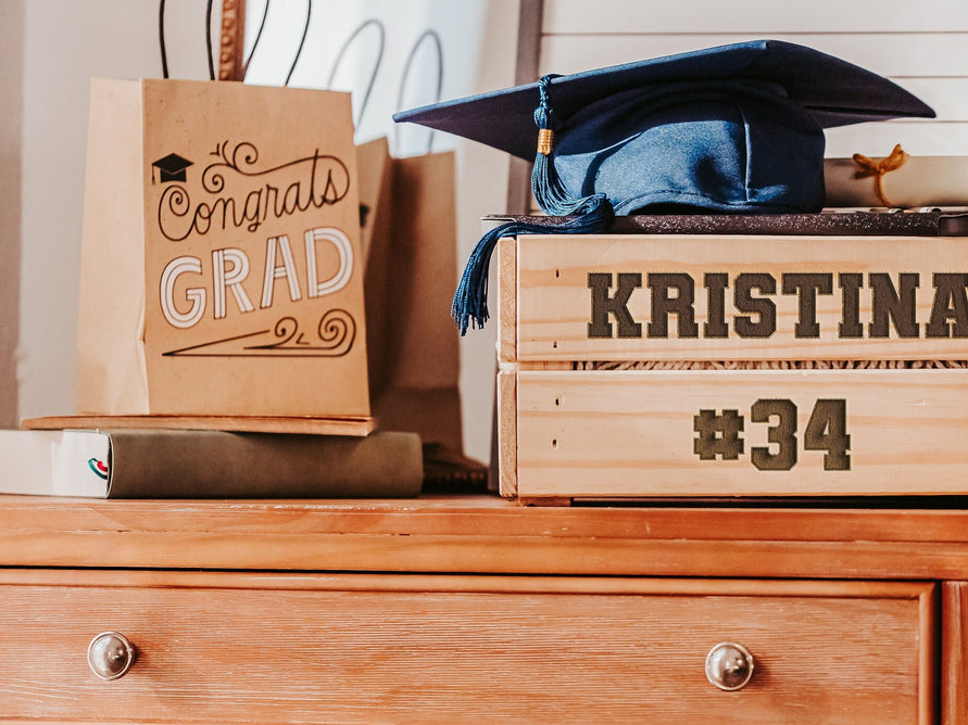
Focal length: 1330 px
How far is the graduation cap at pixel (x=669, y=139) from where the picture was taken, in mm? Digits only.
724

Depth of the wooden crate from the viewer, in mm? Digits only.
713

